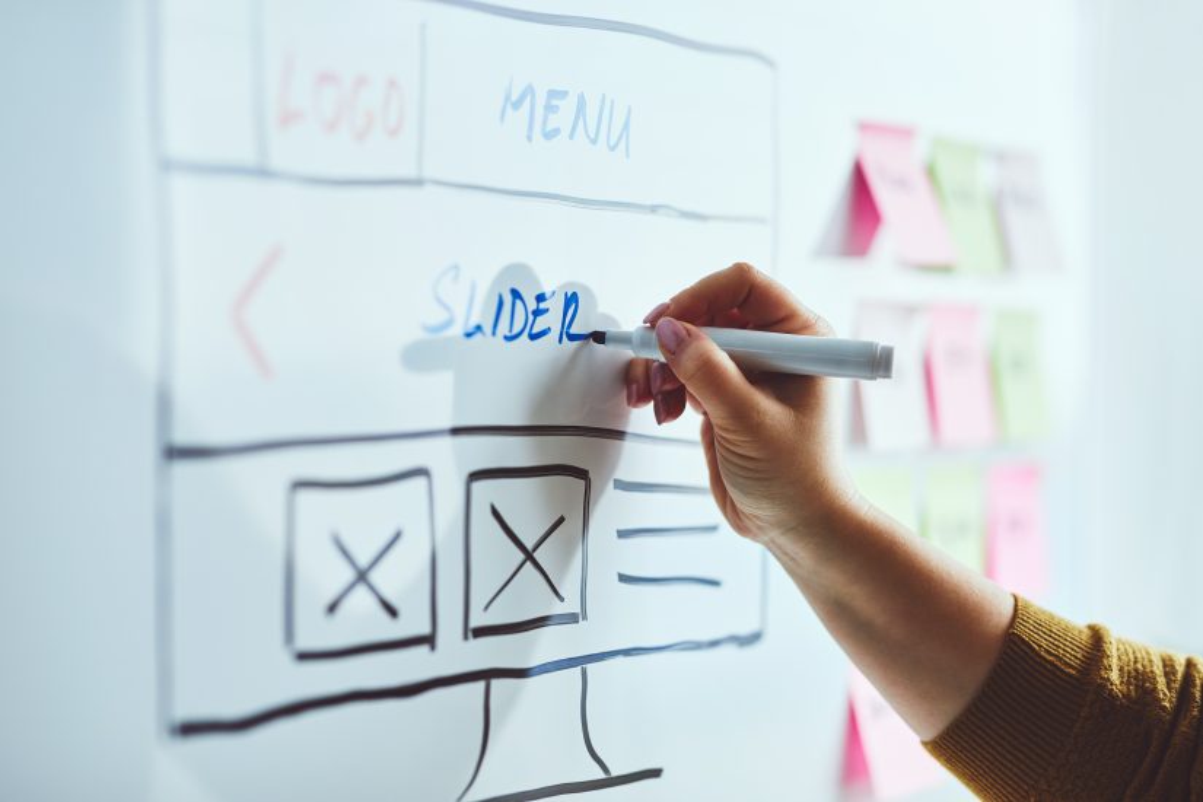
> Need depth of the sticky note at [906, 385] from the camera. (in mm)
745mm
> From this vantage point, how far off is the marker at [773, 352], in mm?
552mm
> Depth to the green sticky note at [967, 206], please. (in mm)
780mm
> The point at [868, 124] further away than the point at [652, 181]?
yes
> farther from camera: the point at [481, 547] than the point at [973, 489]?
no
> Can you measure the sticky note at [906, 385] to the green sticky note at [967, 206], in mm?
114mm
